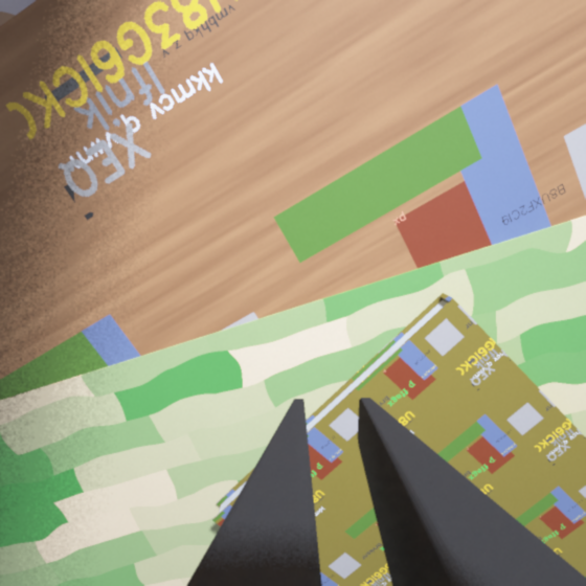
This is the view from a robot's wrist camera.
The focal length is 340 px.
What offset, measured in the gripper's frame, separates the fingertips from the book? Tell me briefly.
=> It's 6.8 cm right, 4.5 cm down and 5.9 cm forward.
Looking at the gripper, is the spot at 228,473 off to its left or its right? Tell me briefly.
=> That's left.
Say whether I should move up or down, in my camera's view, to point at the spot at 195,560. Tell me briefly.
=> Looks like down.
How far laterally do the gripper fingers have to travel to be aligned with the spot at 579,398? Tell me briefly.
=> Should be 13.2 cm right.
